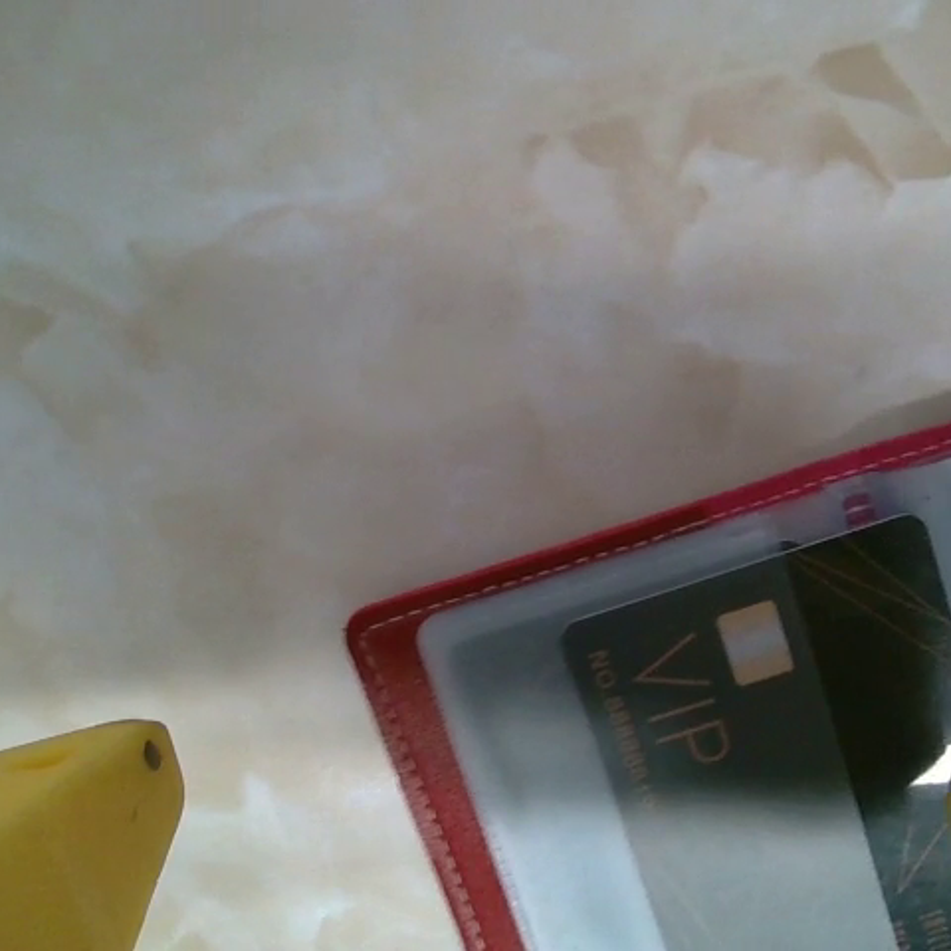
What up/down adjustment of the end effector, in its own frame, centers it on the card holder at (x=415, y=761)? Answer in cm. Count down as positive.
2.5

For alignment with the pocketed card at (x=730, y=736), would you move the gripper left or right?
right

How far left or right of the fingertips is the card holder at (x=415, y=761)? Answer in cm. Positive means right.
-2.4

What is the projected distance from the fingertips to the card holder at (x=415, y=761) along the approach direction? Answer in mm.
25

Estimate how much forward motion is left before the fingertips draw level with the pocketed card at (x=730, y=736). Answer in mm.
20

